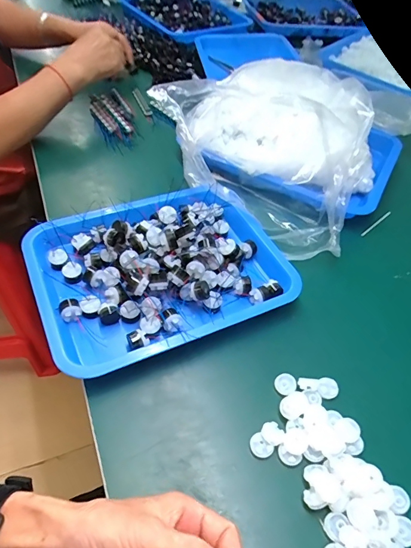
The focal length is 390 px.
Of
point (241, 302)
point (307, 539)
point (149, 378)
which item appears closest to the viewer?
point (307, 539)

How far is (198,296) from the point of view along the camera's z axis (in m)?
0.437

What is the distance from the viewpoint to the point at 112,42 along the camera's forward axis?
675mm

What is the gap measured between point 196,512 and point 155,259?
255 millimetres

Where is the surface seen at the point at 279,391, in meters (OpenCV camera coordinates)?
(0.075, 0.119, 0.393)

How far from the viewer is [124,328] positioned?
1.410 ft

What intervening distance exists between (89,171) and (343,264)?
1.461ft

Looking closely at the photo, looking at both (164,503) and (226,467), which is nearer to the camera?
(164,503)

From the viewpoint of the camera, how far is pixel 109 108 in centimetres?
73.2

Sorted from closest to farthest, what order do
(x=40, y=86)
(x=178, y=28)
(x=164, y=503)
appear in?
(x=164, y=503) < (x=40, y=86) < (x=178, y=28)

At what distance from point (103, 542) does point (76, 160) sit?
59.9 cm

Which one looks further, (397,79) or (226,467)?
(397,79)

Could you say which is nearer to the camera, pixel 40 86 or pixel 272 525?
pixel 272 525

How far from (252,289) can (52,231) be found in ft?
0.837

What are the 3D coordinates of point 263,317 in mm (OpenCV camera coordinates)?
(67, 50, 449)

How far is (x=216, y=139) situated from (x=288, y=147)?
4.79 inches

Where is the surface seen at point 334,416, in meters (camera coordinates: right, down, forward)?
(0.123, 0.137, 0.374)

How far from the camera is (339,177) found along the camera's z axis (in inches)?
21.47

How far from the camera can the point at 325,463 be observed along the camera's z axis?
348 millimetres

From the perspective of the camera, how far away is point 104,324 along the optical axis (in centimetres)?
42.5

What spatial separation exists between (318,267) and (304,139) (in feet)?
0.797

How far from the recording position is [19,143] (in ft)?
2.084

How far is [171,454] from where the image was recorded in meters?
0.349
